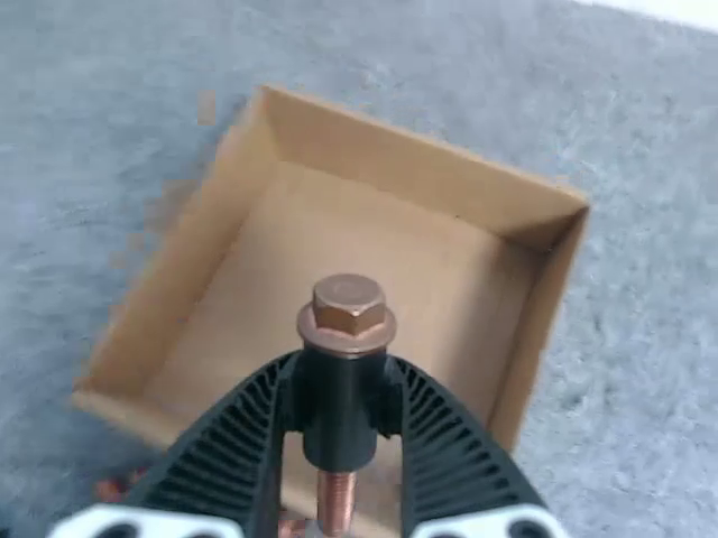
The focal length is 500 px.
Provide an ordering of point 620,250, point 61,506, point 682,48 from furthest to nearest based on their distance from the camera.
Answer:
point 682,48 → point 620,250 → point 61,506

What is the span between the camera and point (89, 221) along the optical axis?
0.261 meters

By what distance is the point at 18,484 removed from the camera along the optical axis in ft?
0.701

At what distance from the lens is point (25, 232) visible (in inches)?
10.15

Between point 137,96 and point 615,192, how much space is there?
27.0 centimetres

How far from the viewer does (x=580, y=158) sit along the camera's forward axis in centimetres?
27.6

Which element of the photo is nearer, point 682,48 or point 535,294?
point 535,294

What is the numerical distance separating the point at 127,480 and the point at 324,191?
16.1 centimetres

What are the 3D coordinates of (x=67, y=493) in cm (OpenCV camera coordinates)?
(-12.8, 9.4, 21.3)

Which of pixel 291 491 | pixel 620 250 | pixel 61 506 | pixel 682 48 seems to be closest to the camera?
pixel 291 491

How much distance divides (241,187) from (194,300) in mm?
59

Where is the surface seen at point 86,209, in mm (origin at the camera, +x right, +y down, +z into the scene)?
(-148, -31, 264)

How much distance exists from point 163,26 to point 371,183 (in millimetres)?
173

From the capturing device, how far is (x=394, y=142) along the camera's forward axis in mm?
227

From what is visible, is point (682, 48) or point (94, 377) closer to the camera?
point (94, 377)

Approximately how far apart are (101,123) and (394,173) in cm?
17.0

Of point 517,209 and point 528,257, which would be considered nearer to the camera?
point 517,209

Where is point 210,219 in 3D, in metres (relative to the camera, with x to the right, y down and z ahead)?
(-0.073, -0.023, 0.227)

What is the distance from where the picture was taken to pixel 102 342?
187 mm

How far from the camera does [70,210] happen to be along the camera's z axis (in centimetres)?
26.3

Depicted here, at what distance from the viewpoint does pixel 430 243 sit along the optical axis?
255mm

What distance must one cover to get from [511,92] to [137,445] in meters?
0.265

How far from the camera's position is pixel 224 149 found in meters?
0.222
